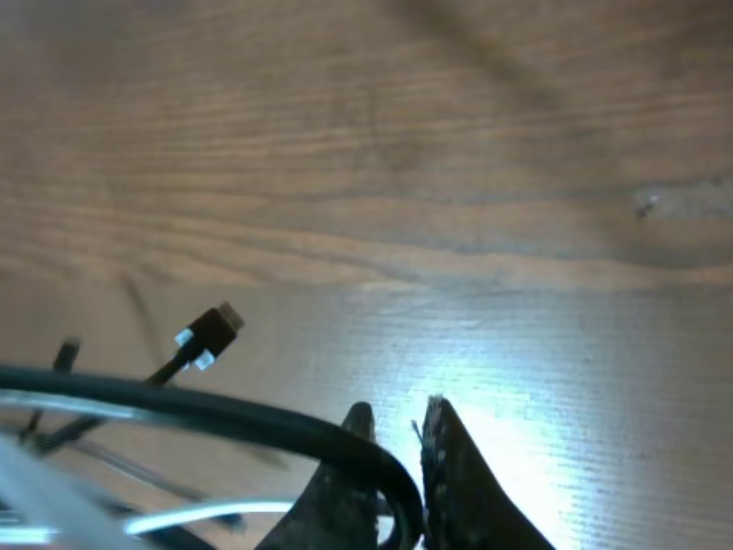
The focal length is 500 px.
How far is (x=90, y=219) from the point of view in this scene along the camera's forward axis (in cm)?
36.4

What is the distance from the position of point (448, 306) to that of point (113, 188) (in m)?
0.246

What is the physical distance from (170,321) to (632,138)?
30.2 centimetres

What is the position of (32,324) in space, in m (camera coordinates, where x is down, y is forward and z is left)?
(0.040, 0.411, 0.268)

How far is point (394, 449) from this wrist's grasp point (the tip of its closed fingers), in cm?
21.1

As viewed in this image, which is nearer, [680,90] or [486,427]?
[680,90]

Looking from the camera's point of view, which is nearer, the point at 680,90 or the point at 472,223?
the point at 680,90

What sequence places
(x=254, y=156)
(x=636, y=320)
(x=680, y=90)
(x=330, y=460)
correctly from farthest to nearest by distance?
(x=254, y=156) > (x=636, y=320) > (x=680, y=90) > (x=330, y=460)

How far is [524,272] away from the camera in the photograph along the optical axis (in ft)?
0.805

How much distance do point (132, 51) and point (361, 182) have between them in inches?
7.13

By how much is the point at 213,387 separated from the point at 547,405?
0.218 m

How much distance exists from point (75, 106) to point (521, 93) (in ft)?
0.989

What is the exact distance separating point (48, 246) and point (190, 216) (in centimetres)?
14.2

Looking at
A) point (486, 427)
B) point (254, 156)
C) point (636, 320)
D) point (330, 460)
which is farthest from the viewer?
point (254, 156)

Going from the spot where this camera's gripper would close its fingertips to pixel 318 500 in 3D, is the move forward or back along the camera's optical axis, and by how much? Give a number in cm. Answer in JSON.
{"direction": "back", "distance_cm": 3.1}

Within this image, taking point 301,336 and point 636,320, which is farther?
point 301,336

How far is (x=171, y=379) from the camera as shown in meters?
0.359

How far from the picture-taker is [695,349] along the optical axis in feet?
0.719

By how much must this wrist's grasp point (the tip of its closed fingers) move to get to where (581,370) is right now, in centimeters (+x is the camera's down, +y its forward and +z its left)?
(1.3, 14.7, -10.3)

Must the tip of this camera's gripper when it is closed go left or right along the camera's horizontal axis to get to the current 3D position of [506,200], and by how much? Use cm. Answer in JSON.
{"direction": "right", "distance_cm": 6.5}

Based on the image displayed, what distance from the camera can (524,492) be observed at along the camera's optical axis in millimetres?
265

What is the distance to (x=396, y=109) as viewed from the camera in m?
0.258

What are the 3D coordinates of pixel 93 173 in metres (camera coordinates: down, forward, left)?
(-0.071, 0.355, 0.190)

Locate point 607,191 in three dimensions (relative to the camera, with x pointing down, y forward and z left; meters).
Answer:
(-0.039, 0.224, -0.112)

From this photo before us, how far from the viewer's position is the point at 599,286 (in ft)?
0.761

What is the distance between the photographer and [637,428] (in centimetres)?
23.6

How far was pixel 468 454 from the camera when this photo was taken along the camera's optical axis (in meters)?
0.074
